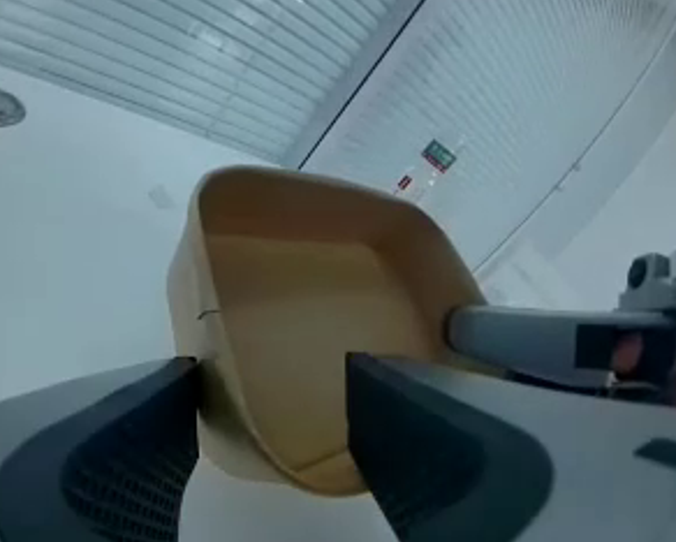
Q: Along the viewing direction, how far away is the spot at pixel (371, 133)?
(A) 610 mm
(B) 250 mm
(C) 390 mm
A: A
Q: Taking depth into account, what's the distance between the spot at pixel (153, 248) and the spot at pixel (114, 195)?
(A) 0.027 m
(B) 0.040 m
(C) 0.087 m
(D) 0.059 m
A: D
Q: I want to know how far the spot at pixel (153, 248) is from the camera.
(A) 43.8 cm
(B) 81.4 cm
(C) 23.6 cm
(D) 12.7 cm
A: C
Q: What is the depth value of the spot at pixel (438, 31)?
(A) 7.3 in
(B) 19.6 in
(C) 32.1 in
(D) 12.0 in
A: B
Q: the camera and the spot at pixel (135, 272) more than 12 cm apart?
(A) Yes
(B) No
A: A
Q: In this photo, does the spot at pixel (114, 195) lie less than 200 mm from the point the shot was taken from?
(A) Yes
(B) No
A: B
